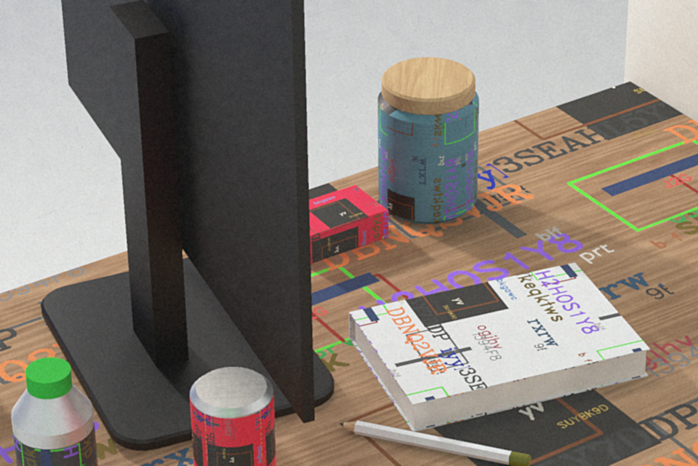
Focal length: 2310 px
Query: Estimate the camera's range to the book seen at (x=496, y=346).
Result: About 1.69 meters
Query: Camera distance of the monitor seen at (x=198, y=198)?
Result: About 1.59 meters
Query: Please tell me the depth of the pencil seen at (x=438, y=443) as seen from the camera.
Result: About 1.62 meters
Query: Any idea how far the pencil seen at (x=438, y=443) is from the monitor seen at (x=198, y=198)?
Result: About 0.24 meters
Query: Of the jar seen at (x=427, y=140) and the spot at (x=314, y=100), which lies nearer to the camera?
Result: The jar seen at (x=427, y=140)
